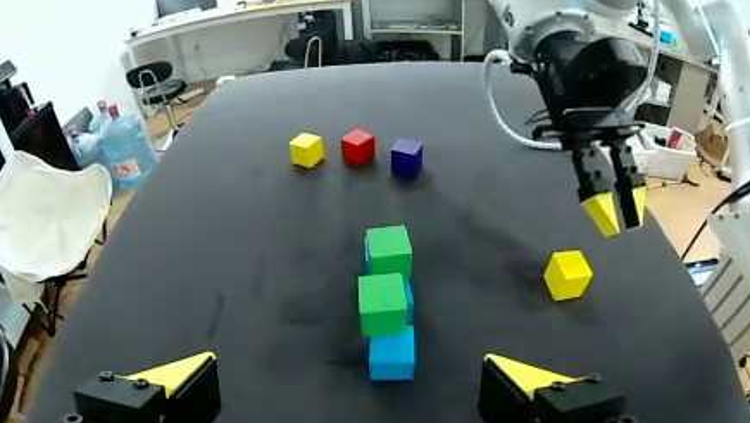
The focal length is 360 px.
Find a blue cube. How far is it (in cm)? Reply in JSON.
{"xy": [393, 349], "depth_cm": 23.3}
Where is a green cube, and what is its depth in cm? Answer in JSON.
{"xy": [383, 297], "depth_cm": 23.2}
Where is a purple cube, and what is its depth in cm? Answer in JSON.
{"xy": [406, 151], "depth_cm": 41.0}
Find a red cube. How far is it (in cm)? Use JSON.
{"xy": [359, 145], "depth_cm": 43.1}
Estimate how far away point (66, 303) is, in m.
1.18
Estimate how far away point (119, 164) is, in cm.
174.4
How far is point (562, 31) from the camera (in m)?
0.26
